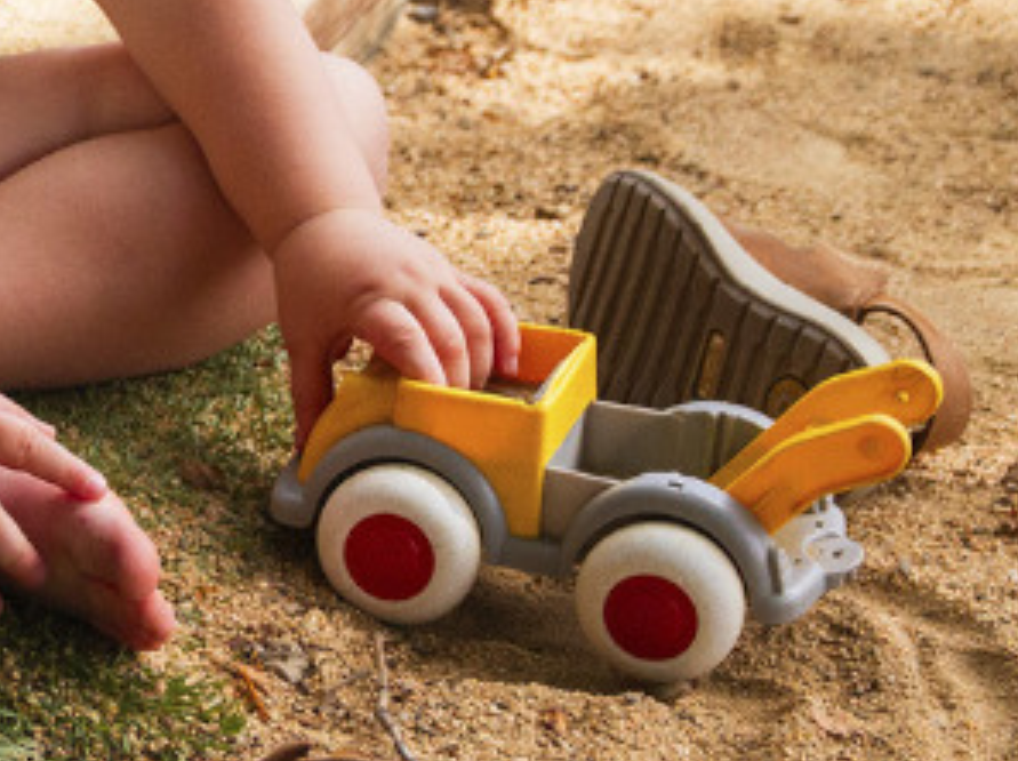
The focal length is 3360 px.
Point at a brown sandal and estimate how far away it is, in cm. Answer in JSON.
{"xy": [731, 310], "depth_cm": 124.9}
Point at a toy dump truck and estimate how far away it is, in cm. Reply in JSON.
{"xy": [598, 498], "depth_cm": 113.2}
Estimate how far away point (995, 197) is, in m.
1.577
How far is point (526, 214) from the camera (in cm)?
158.8
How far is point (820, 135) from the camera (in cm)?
168.7
